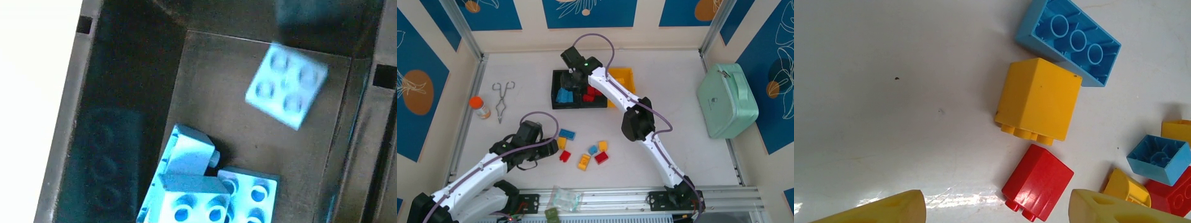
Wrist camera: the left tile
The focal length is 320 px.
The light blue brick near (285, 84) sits 6 in from the camera.
